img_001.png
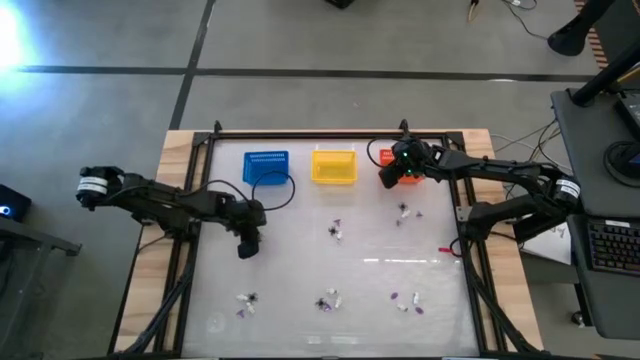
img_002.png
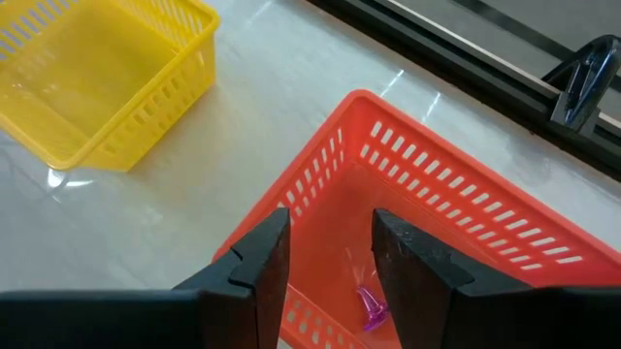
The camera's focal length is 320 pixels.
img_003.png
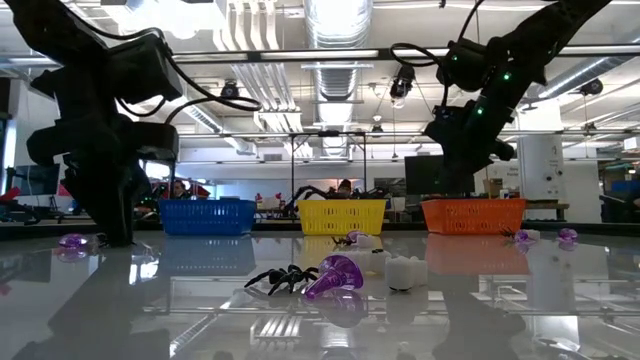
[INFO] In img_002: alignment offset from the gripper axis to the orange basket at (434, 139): right: 48 millimetres / up: 19 millimetres
